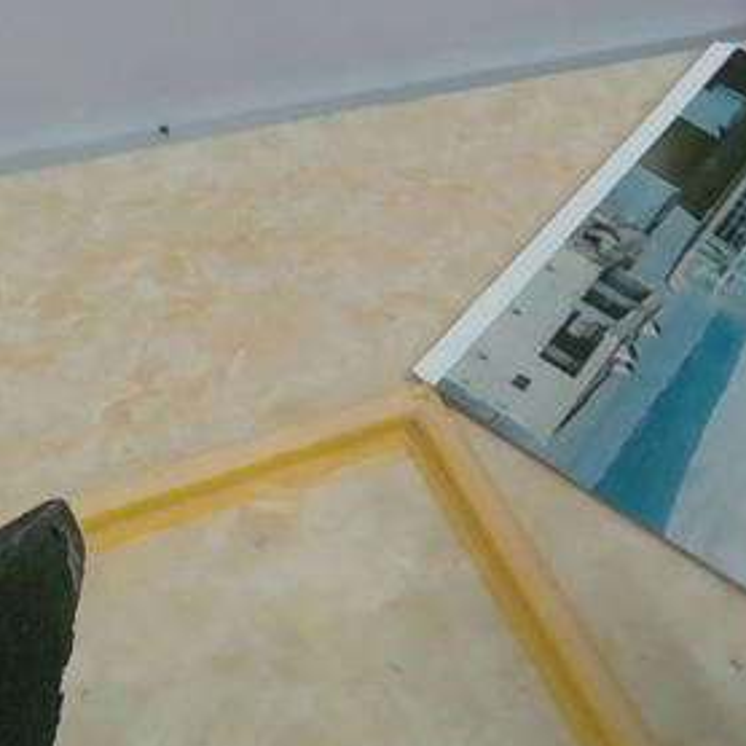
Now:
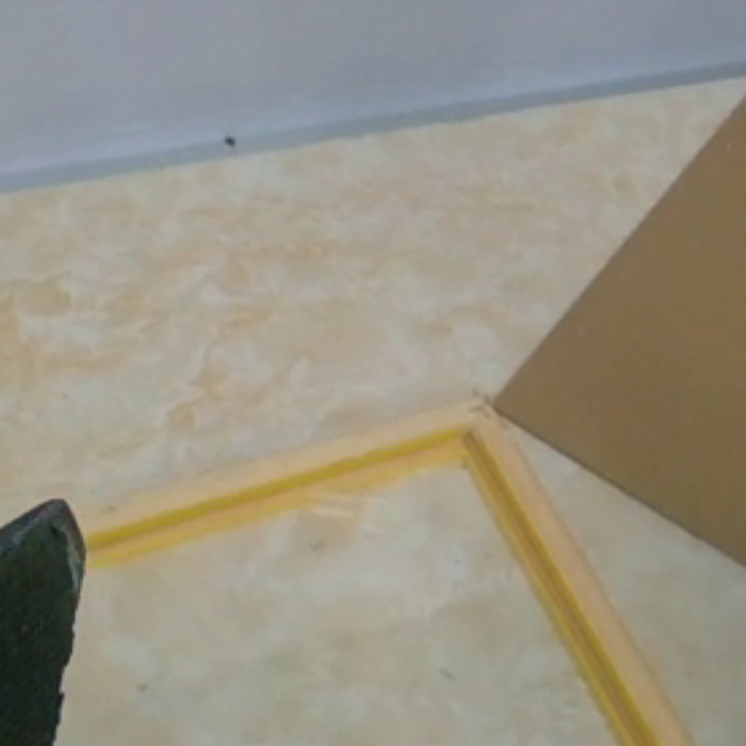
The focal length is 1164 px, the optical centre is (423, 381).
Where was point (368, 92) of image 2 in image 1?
[305, 76]
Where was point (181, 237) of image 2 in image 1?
[114, 229]
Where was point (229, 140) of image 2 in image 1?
[163, 129]
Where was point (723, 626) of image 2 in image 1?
[671, 610]
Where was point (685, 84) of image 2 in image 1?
[626, 60]
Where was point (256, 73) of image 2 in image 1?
[187, 60]
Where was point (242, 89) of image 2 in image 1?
[174, 76]
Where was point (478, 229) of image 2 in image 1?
[420, 213]
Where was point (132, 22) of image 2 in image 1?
[56, 10]
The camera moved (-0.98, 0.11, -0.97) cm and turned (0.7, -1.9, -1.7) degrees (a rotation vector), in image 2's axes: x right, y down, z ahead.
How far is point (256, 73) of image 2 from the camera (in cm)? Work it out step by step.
Match in image 1: (187, 60)
Lens distortion: small
With the camera's turn undone = (187, 60) rotated by (-0.7, 1.9, 1.7) degrees = (237, 71)
Parallax in x = 237 - 256 = -19 px
Pixels from centre = 237 - 423 = -186 px
Depth = (focal length × move right - pixels from centre × move ahead) / parallax = (1164 × (-0.98) - (-186) × (-0.97)) / (-19) = (-1140.72 - 180.42) / (-19) = -1321.14 / (-19) = 69.5 cm
